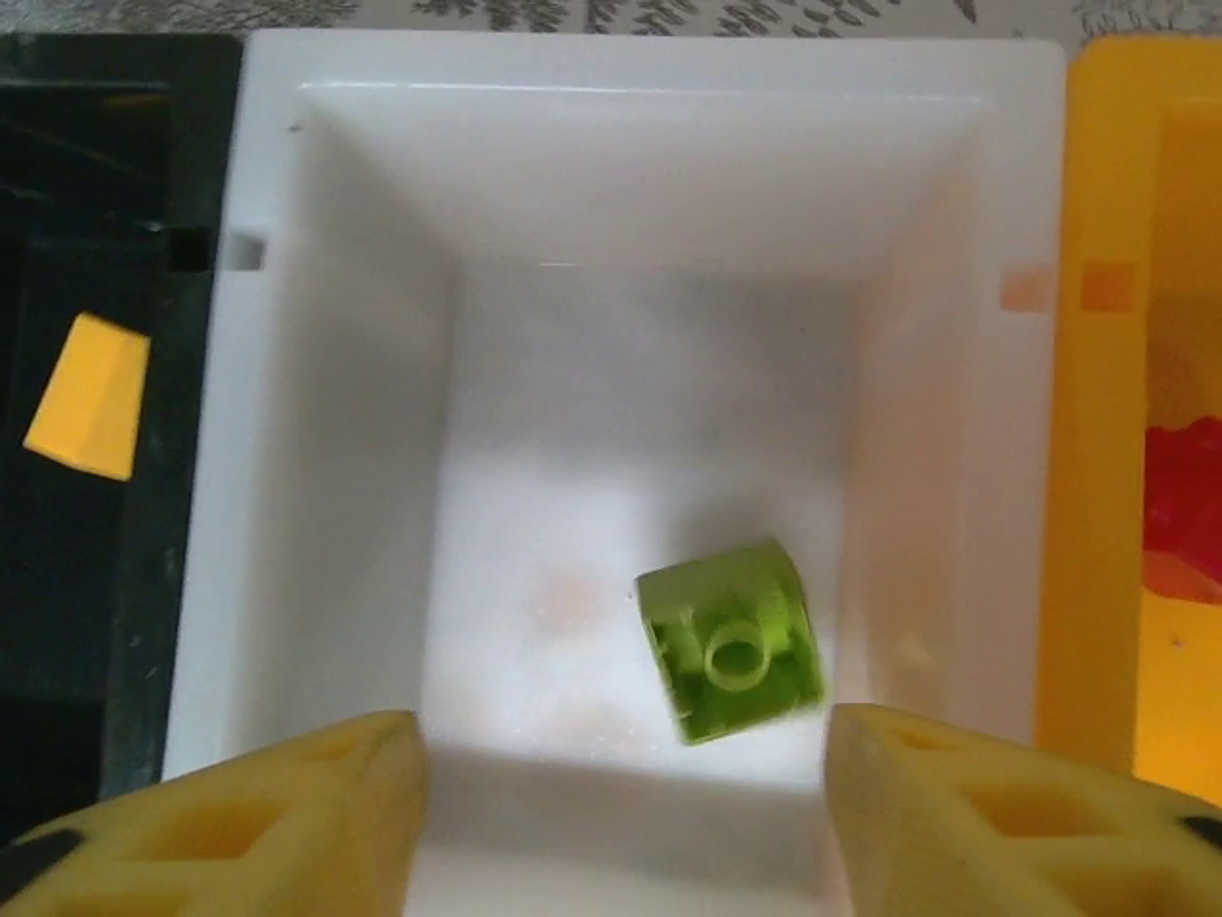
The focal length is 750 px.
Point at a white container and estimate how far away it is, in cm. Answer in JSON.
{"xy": [631, 191], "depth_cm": 14.5}
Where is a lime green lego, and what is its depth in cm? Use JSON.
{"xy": [732, 640], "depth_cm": 14.4}
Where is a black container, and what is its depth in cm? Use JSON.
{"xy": [96, 230], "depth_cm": 18.8}
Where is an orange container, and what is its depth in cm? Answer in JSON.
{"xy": [1117, 344], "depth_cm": 9.6}
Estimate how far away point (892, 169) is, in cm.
12.1
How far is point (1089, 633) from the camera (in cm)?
9.4
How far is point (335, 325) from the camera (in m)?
0.132
